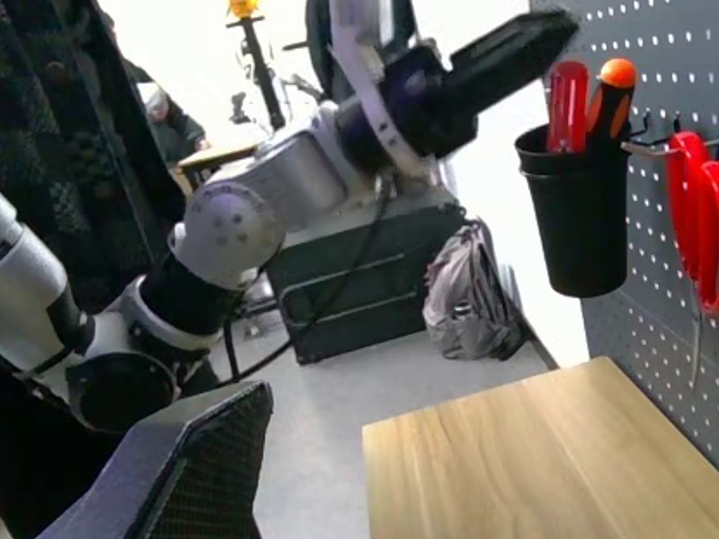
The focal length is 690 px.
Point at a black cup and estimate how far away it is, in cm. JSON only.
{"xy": [577, 205], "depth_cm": 45.0}
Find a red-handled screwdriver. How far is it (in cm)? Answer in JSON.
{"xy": [565, 103], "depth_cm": 41.8}
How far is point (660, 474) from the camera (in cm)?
56.1
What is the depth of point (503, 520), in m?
0.560
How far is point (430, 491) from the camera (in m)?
0.625
